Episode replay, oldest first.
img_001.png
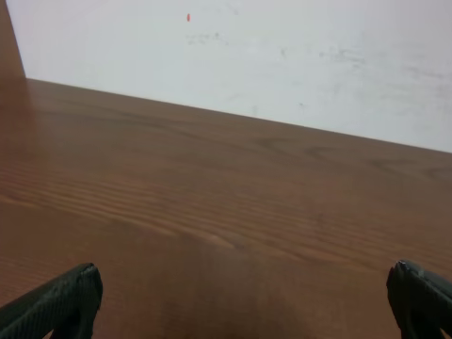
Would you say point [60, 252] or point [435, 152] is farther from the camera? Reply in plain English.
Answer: Looks like point [435, 152].
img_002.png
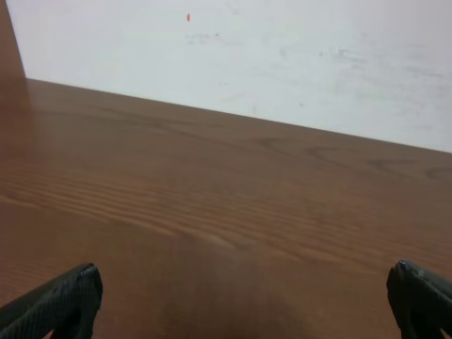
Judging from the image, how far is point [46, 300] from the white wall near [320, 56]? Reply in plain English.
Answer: Roughly 54.7 cm.
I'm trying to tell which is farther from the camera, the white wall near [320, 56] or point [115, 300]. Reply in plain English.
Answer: I think the white wall near [320, 56].
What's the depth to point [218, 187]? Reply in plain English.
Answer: That's 41.1 cm.
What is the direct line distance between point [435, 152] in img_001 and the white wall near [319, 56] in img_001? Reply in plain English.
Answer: Around 29.6 cm, point to point.
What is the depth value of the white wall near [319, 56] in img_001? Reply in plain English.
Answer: The depth is 52.6 cm.
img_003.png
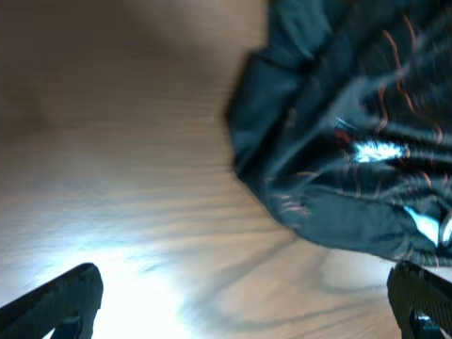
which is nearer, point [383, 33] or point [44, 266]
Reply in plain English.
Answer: It looks like point [44, 266] is nearer.
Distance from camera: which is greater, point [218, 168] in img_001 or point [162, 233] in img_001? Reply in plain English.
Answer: Point [218, 168] in img_001 lies farther out.
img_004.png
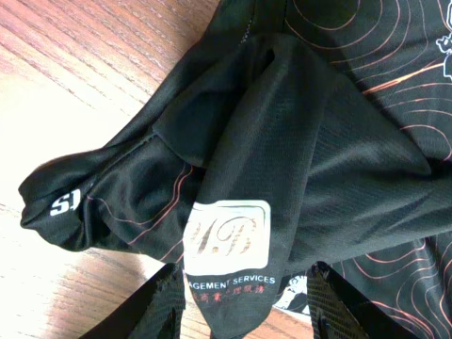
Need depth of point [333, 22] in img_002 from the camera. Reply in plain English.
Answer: 49.4 cm.
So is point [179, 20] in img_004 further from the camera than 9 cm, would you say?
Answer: yes
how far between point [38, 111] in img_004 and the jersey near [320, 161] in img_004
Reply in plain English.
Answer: They're about 14.5 cm apart.
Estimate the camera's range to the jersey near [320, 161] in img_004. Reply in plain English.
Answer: 16.2 cm.
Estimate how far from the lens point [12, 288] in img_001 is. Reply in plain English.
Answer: It's about 26.9 cm away.
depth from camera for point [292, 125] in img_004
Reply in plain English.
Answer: 13.9 cm.
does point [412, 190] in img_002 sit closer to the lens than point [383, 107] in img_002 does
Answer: yes
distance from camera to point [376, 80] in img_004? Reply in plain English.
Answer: 17.4 cm, roughly.
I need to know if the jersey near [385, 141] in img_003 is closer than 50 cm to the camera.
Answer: yes
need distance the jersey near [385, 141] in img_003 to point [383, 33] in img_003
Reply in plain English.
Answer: The distance is about 9.4 cm.
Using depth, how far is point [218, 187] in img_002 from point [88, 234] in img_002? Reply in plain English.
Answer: Roughly 16.4 cm.
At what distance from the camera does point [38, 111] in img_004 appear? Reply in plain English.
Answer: About 15.6 cm from the camera.
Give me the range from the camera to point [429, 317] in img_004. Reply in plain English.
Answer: I'd estimate 22.9 cm.
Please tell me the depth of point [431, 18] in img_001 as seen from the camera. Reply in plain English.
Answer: 46.2 cm, roughly.
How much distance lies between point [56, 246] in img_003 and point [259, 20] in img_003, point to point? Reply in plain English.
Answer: It comes to 18.1 cm.
